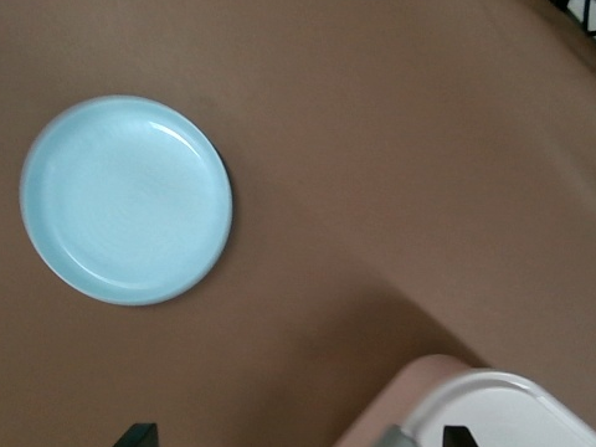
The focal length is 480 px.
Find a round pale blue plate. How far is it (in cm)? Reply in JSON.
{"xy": [126, 201], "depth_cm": 44.8}
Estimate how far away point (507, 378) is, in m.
0.34
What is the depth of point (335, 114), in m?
0.46
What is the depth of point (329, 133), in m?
0.46
